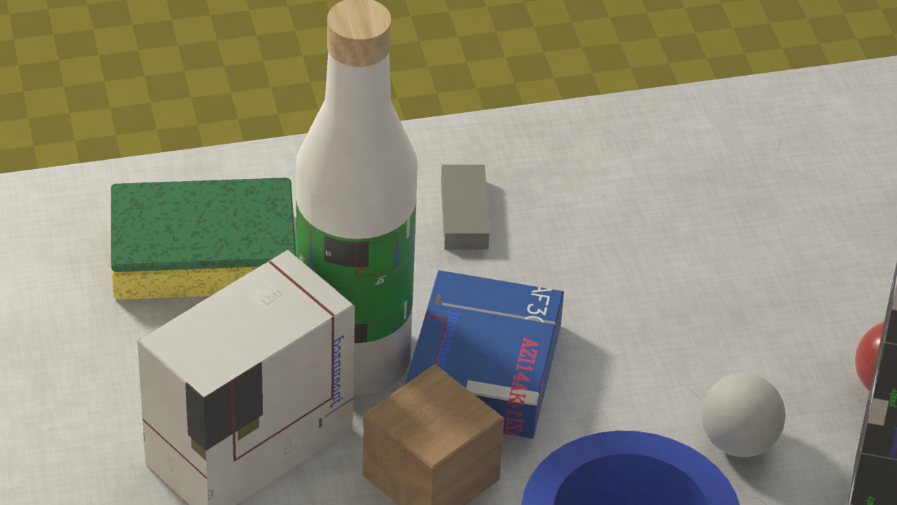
<question>Estimate how far from the lens the block @ (x=432, y=442) is. Measure in centimetres. A rough figure will do. Write numbers in words.</question>
<answer>one hundred thirty-six centimetres</answer>
<question>How far away from the viewer does the sponge @ (x=195, y=234) sit? Measure in centimetres. A rough figure will do. Write numbers in words.</question>
<answer>one hundred forty-nine centimetres</answer>
<question>The block @ (x=432, y=442) from the box @ (x=247, y=383), distance? Measure in centimetres. A rough figure will do. Write numbers in words.</question>
<answer>ten centimetres</answer>
<question>Determine whether the spot at pixel (x=420, y=91) or the ball @ (x=743, y=414) is closer to the camera.</question>
<answer>the ball @ (x=743, y=414)</answer>
<question>Work out how far the box @ (x=247, y=383) is from the camera's viewpoint. Measure in centimetres. A rough figure will do. Write numbers in words.</question>
<answer>one hundred thirty-four centimetres</answer>
<question>Let me know the depth of the spot at pixel (x=402, y=332). Measure in centimetres. A rough figure will do. Write numbers in words.</question>
<answer>one hundred forty-three centimetres</answer>
<question>how far away is the ball @ (x=743, y=414) from the sponge @ (x=195, y=234)
Measure in centimetres. A rough figure will do. Write numbers in words.</question>
<answer>thirty-one centimetres</answer>
